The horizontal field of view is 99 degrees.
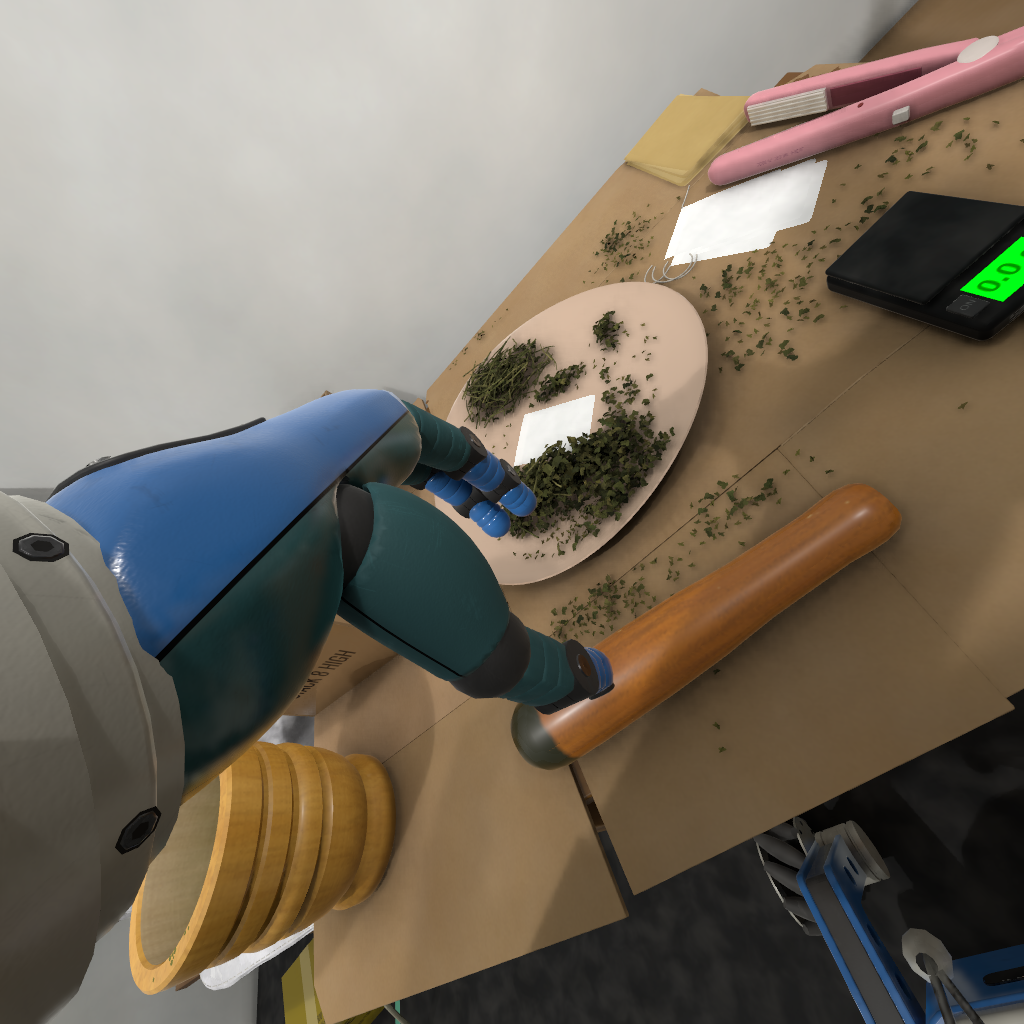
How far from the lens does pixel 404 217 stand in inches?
19.72

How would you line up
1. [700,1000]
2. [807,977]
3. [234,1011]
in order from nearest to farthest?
[807,977] < [700,1000] < [234,1011]

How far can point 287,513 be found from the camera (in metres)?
0.067

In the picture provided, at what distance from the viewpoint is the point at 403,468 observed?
114 millimetres

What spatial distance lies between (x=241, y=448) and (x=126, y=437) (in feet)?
2.190

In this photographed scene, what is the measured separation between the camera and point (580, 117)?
0.493 m

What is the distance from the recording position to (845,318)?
0.265m

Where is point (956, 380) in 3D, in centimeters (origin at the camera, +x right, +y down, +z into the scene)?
(22.2, -6.6, 21.9)

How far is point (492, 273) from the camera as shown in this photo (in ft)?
1.882

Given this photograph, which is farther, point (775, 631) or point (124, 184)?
point (124, 184)

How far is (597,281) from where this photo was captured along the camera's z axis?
435 mm

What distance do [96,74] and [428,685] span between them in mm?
582

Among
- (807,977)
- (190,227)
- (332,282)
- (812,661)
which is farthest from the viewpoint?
(807,977)

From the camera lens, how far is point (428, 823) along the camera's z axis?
33.0 cm

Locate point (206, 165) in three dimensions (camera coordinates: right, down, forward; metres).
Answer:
(-0.293, -0.332, 0.420)

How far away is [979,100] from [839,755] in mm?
383

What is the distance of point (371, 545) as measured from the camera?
0.267ft

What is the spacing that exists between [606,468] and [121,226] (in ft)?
1.725

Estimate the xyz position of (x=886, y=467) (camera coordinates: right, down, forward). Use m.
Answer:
(0.192, -0.023, 0.225)

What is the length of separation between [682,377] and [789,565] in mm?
159

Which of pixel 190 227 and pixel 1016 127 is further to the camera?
pixel 190 227

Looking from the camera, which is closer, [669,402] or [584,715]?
[584,715]

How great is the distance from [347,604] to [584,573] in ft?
0.829
